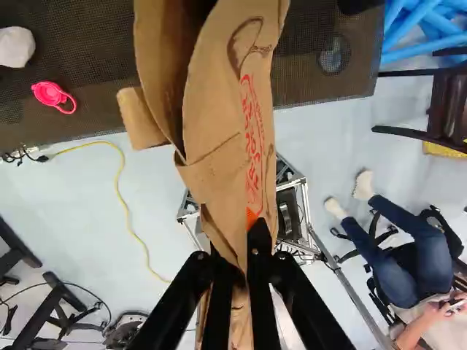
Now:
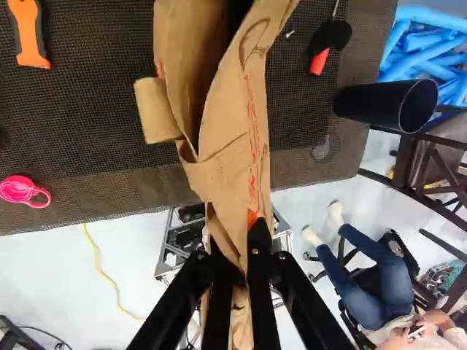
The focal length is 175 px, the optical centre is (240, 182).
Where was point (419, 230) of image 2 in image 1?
[465, 209]
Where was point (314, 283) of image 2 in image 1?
[340, 264]
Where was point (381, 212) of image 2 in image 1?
[418, 184]
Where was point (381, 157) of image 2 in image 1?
[418, 117]
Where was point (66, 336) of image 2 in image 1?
[103, 295]
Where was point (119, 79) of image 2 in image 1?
out of view
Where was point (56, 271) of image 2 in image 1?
[95, 230]
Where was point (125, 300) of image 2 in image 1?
[154, 262]
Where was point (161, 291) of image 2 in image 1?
[186, 255]
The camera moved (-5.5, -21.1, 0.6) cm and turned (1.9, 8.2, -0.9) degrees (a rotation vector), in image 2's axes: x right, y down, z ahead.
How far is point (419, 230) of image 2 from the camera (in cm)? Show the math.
Same point in image 1: (465, 209)
Lens distortion: too large to triangulate
Depth ≈ 213.5 cm
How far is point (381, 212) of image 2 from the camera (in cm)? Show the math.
Same point in image 1: (418, 184)
Lens distortion: too large to triangulate
Depth ≈ 176.9 cm
